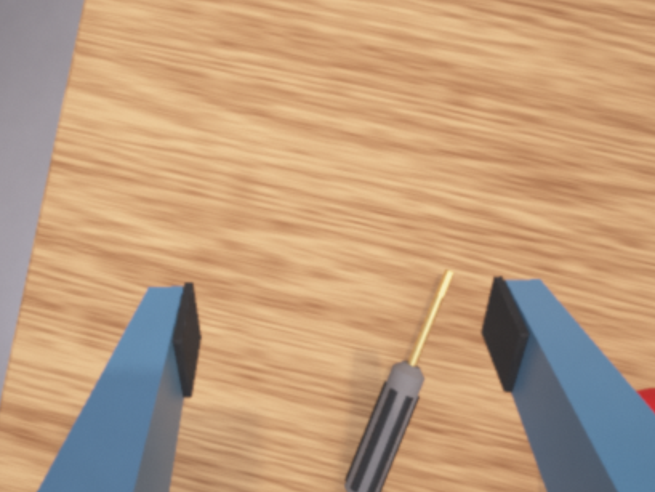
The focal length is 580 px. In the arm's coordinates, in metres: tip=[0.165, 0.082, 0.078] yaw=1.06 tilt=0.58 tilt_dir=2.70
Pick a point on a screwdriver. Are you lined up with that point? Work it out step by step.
Screwdriver: at (391, 415)
Going straight down, the gripper lands at: (330, 257)
Gap right in the picture ≈ 0.021 m
Gap up in the picture ≈ -0.056 m
Picture right, in the arm's axes = (cos(yaw), sin(yaw)) = (cos(1.06), sin(1.06)) = (0.489, 0.872)
Picture up, in the arm's axes = (-sin(yaw), cos(yaw)) = (-0.872, 0.489)
Move = gap right × picture right + gap up × picture up = 0.021 × (0.489, 0.872) + (-0.056) × (-0.872, 0.489) = (0.059, -0.009) m
Goal = tip + move = (0.165, 0.082) + (0.059, -0.009) = (0.224, 0.073) m
Distance to move = √(0.059² + (-0.009)²) = 0.060 m
Lined up (within 0.02 m)? 0.060 ≥ 0.02, so no
